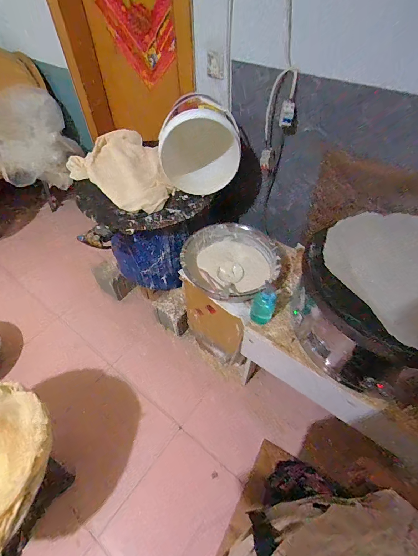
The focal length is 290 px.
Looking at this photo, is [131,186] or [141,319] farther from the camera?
[141,319]

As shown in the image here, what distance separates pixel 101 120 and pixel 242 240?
138.4 centimetres

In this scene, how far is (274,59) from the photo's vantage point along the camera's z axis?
0.946 m

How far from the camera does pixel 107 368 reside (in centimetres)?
152.2

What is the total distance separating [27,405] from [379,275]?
1.188m

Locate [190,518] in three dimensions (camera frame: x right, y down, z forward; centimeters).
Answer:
(-7.5, 96.3, 114.2)

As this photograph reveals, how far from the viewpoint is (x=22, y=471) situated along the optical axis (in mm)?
832

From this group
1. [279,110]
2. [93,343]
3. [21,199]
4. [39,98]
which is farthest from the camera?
[21,199]

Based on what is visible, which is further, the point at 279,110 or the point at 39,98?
the point at 39,98

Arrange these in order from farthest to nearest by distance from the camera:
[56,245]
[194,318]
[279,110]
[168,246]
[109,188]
1. [56,245]
2. [194,318]
3. [168,246]
4. [109,188]
5. [279,110]

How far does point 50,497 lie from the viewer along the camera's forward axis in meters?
1.163

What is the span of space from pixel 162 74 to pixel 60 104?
81.6 cm

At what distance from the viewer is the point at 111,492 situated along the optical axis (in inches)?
47.07

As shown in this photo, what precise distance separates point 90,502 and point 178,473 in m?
0.370

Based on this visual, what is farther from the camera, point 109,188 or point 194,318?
point 194,318

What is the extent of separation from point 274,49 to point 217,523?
1735 mm

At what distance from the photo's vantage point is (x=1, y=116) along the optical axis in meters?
1.885

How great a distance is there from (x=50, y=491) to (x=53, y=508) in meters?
0.063

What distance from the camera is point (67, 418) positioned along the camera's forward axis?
1299 millimetres

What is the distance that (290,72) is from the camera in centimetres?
93.6

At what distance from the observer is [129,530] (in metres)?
1.111

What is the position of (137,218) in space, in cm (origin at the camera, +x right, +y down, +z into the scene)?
(-27.8, -23.5, 111.7)

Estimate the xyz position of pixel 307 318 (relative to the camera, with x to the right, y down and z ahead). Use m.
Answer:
(0.305, 0.125, 0.886)
